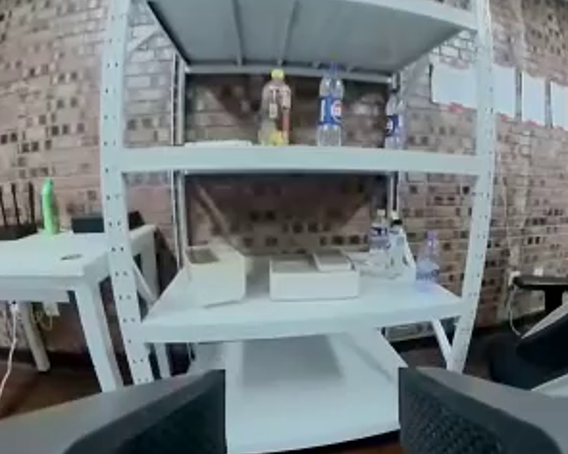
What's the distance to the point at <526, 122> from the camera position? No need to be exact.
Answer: 52 inches.
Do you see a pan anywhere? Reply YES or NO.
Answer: NO.
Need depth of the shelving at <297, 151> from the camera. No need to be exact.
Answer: 24 inches.
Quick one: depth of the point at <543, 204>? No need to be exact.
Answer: 56 inches.
